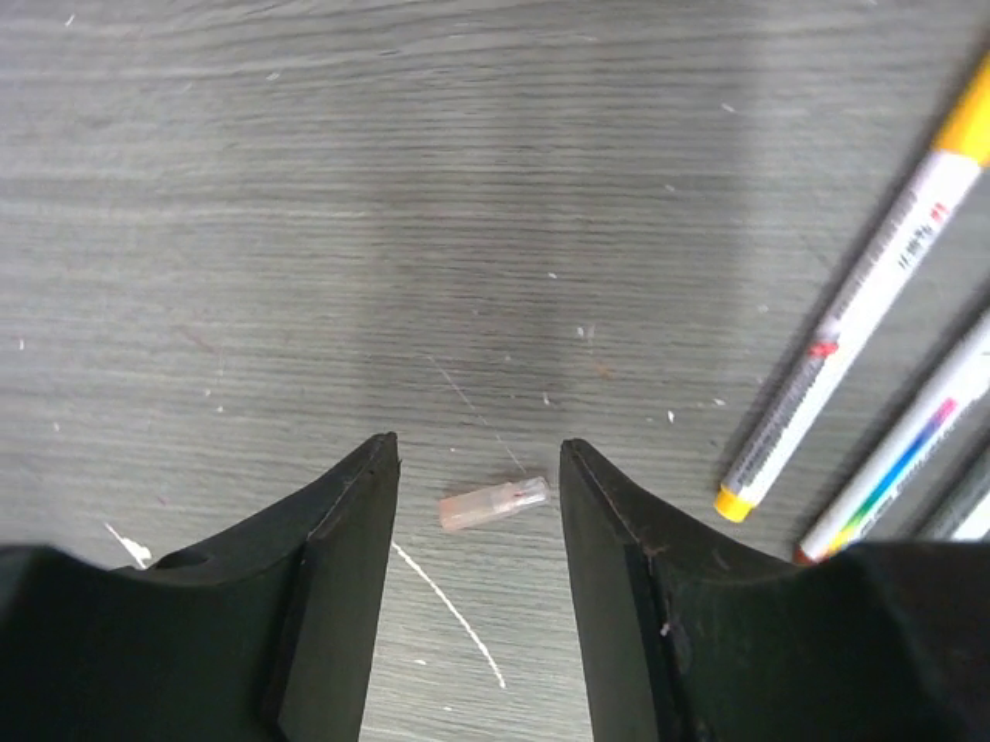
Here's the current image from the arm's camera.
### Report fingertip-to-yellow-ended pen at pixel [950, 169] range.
roughly 121 mm

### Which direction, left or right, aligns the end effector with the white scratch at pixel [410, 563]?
Left, that's it.

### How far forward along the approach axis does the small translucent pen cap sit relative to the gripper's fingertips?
About 8 mm, forward only.

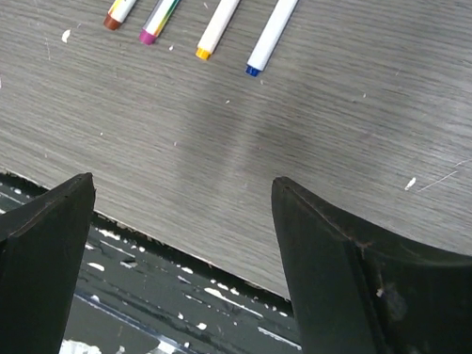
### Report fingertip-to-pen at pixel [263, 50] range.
roughly 99 mm

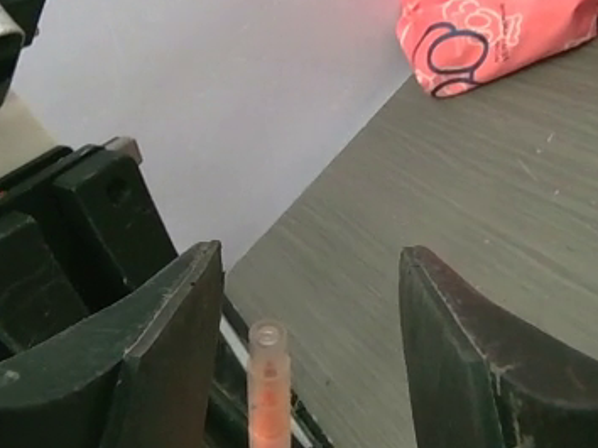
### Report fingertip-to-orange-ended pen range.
roughly 23 mm

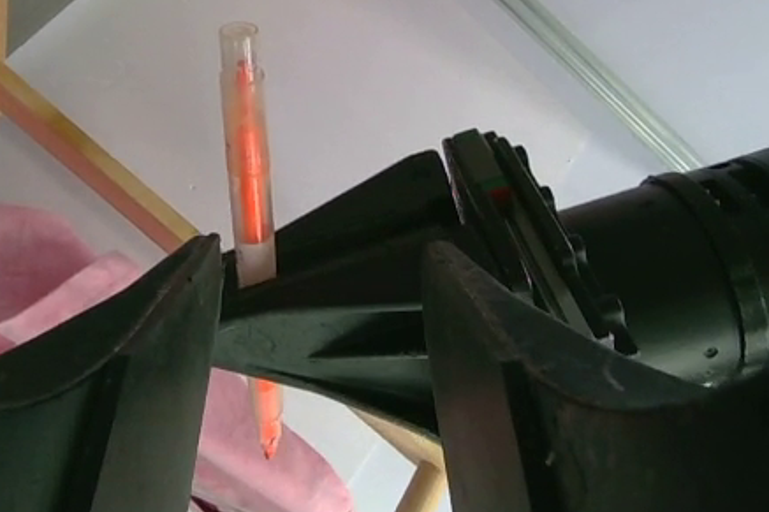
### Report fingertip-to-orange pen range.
roughly 36 mm

